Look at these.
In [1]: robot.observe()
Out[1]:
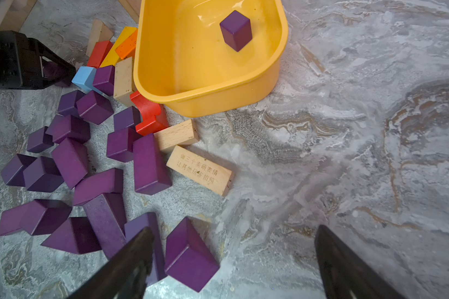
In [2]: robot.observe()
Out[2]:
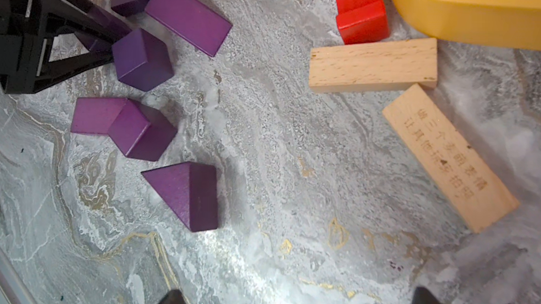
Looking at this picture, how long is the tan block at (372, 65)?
7 centimeters.
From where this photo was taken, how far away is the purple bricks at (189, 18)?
25 centimeters.
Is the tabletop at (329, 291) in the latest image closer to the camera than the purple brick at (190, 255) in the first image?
No.
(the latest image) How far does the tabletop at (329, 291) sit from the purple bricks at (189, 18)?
21 centimeters.
